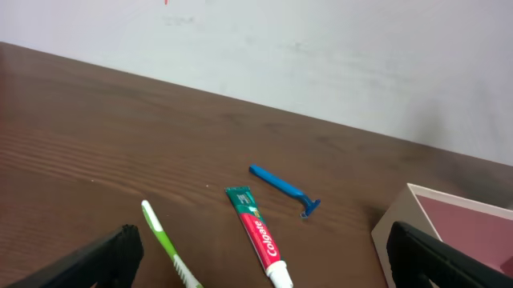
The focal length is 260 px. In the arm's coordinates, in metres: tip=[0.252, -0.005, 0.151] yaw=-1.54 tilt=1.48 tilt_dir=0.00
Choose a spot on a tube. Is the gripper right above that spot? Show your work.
Tube: at (239, 193)
Going straight down, the gripper lands: below the picture
Gap right in the picture ≈ 0.016 m
Gap up in the picture ≈ 0.189 m
Picture right, in the arm's axes = (cos(yaw), sin(yaw)) = (cos(-1.54), sin(-1.54)) = (0.031, -1.000)
Picture up, in the arm's axes = (-sin(yaw), cos(yaw)) = (1.000, 0.031)
Move = gap right * picture right + gap up * picture up = 0.016 * (0.031, -1.000) + 0.189 * (1.000, 0.031) = (0.189, -0.010) m
Target = tip + move = (0.252, -0.005) + (0.189, -0.010) = (0.441, -0.015) m
Distance to move = sqrt(0.189^2 + (-0.010)^2) = 0.189 m
Lined up (within 0.02 m)? 0.189 >= 0.02, so no
